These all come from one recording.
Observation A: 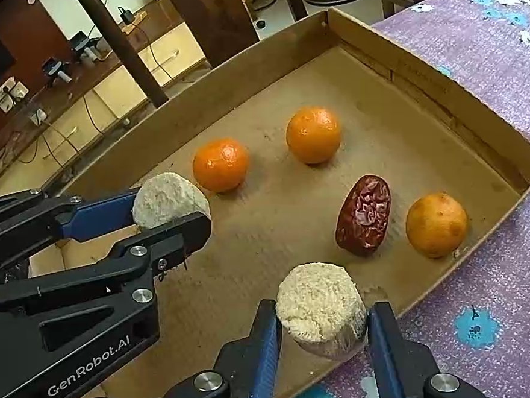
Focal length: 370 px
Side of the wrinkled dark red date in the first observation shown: right.
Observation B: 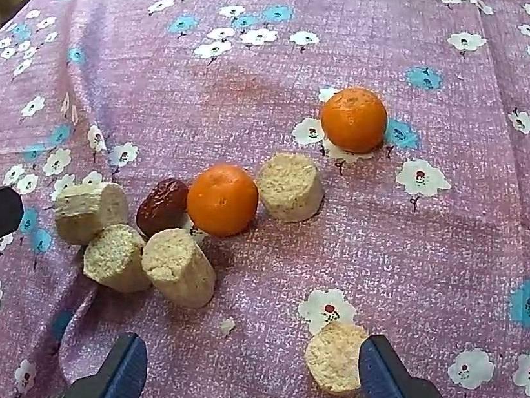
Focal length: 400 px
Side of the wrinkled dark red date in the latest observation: left.
